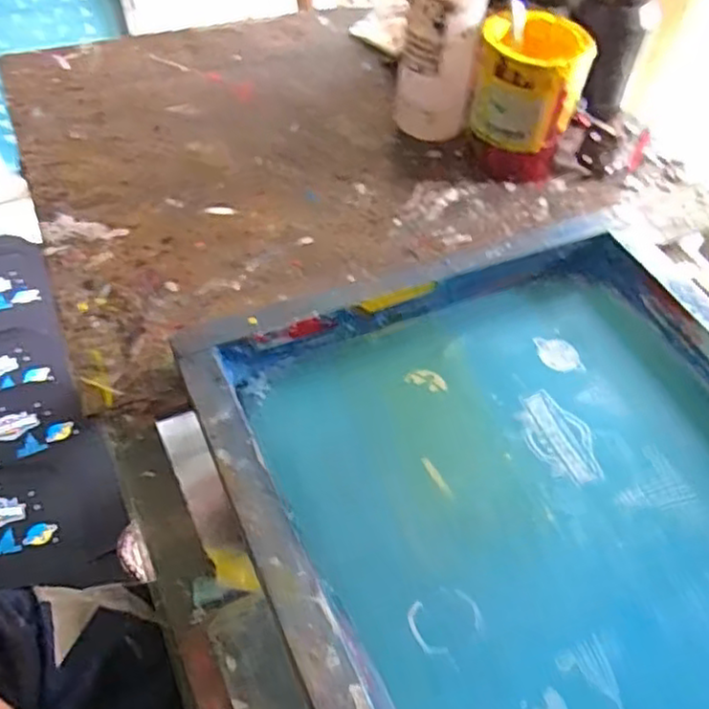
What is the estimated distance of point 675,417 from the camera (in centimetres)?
57.5

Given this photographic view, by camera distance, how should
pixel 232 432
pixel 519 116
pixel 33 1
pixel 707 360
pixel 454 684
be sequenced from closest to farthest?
pixel 454 684 < pixel 232 432 < pixel 707 360 < pixel 519 116 < pixel 33 1

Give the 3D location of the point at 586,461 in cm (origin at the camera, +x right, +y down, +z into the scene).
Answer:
(18.7, 8.8, 54.0)

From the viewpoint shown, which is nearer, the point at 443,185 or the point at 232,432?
the point at 232,432

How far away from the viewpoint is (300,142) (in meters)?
0.812

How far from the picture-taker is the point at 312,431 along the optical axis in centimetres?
56.0

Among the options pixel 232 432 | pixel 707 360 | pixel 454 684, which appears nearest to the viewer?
pixel 454 684

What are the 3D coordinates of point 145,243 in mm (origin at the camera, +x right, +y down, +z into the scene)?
(-202, -106, 689)

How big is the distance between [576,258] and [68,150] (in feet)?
1.823

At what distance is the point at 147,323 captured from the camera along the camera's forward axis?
622 mm

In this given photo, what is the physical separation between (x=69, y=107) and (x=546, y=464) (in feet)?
2.261

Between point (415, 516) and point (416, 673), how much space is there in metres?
0.116

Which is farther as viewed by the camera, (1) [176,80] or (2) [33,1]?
(2) [33,1]

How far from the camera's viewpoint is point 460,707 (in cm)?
41.6

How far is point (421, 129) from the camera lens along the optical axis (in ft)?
2.672

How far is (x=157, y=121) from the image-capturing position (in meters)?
0.836

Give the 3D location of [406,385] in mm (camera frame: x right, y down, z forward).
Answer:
(45, 28, 585)

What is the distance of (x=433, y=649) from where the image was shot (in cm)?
43.9

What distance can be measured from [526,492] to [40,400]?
3.546ft

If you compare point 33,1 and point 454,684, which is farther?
point 33,1

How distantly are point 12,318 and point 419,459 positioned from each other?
120.9 cm

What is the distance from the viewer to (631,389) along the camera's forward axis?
0.591 meters

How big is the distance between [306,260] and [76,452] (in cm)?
76.9
